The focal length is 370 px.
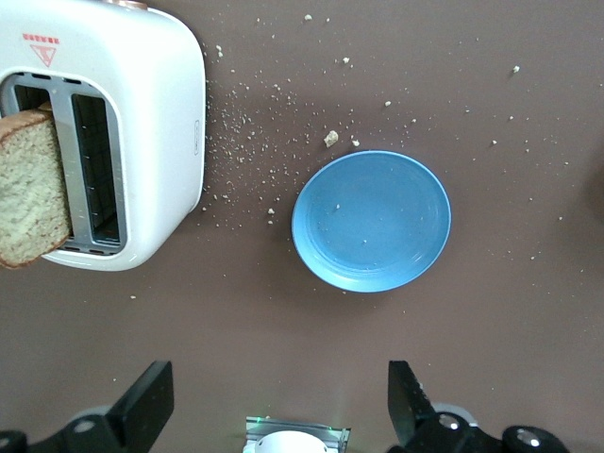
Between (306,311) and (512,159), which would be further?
(306,311)

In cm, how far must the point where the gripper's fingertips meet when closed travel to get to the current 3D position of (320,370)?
47.9

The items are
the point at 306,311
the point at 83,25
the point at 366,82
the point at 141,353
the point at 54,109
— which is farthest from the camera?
the point at 141,353

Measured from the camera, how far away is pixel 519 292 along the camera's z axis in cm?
52.5

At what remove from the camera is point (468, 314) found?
0.548m

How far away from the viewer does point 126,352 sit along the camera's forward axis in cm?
60.6

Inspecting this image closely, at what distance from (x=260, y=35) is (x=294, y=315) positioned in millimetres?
380

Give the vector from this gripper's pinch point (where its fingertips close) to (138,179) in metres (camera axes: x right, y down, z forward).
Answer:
(-0.126, -0.104, 0.133)

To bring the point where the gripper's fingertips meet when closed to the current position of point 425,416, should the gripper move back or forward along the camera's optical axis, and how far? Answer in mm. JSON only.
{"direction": "back", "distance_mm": 53}

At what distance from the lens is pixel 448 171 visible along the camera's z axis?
17.61 inches

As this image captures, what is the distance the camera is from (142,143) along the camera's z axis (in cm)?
28.7

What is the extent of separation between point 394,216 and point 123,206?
31.6 centimetres

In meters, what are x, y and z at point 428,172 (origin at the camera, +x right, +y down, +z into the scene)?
(0.143, -0.068, 0.423)

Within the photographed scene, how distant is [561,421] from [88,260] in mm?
794

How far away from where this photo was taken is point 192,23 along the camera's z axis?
0.383 meters

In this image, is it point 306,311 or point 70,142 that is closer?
point 70,142

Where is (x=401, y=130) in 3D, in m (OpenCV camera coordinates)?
(0.113, -0.117, 0.427)

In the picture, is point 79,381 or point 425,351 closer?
point 425,351

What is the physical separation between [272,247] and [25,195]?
29.0 centimetres

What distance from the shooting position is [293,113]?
42.2 cm

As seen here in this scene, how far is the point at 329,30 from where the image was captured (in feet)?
1.255

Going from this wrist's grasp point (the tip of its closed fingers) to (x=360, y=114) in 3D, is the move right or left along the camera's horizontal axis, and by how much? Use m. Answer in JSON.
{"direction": "right", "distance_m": 0.075}

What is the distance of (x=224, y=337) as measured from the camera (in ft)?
1.915

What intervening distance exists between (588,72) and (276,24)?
33.8cm

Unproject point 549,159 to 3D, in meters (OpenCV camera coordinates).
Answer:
(0.294, -0.085, 0.436)

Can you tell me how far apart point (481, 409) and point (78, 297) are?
699 millimetres

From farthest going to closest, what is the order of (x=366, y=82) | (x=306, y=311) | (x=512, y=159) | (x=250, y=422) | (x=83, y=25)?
1. (x=250, y=422)
2. (x=306, y=311)
3. (x=512, y=159)
4. (x=366, y=82)
5. (x=83, y=25)
